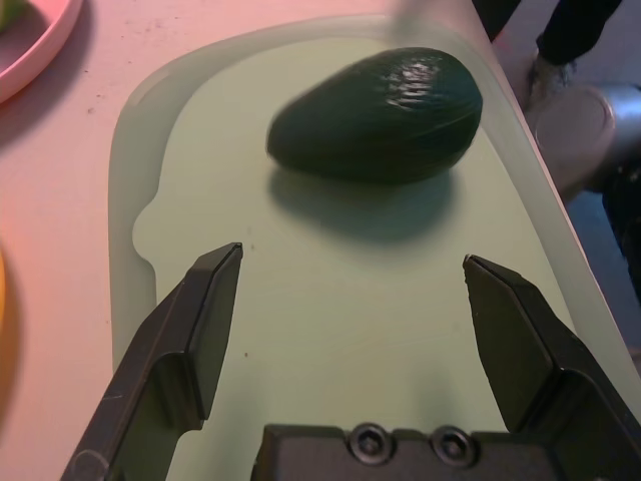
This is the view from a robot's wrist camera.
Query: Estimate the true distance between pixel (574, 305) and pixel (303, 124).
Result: My estimate is 5.8 inches.
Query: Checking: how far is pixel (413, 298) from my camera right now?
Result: Depth: 7.3 inches.
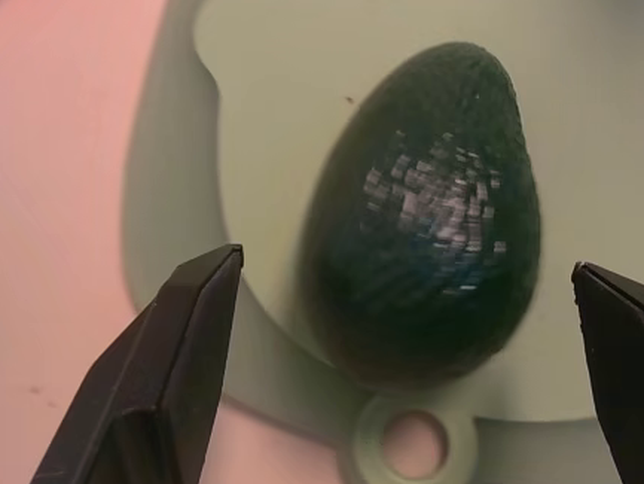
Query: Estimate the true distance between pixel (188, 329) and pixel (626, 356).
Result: My estimate is 2.9 inches.
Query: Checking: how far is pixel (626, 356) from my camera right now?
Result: Depth: 3.8 inches.
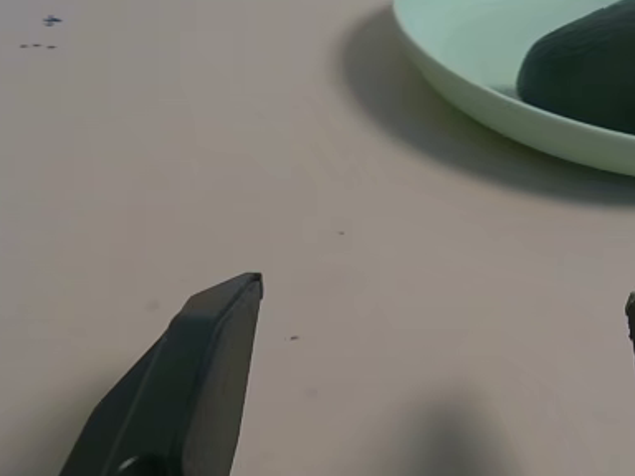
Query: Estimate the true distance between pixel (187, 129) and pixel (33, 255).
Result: My estimate is 3.0 inches.
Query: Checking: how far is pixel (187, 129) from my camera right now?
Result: Depth: 10.0 inches.
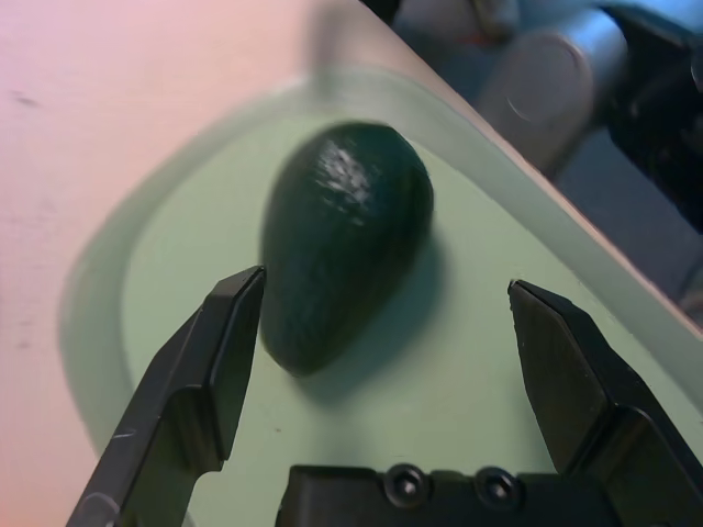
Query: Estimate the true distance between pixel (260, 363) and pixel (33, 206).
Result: My estimate is 6.3 inches.
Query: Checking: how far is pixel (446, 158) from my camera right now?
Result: Depth: 7.9 inches.
